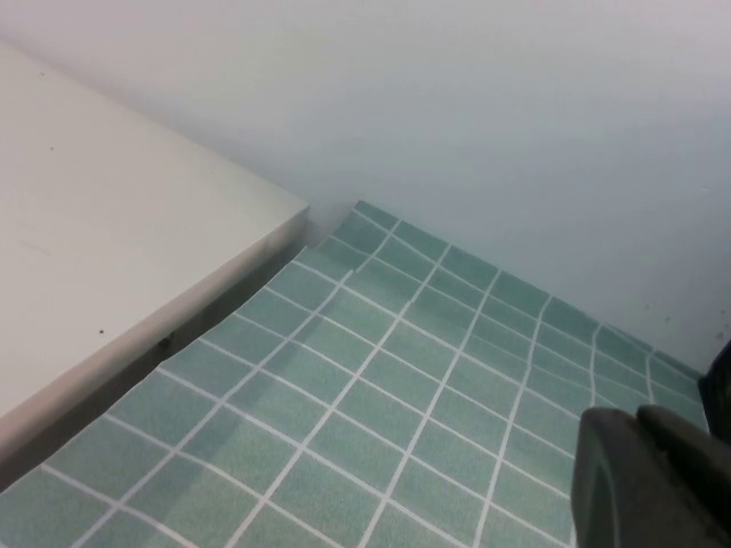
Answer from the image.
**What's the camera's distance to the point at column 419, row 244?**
53.3 cm

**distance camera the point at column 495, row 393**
41.7 cm

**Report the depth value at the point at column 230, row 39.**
52.0 cm

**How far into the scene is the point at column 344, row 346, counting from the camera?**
40.0 cm

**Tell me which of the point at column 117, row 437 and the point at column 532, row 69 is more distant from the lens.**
the point at column 532, row 69

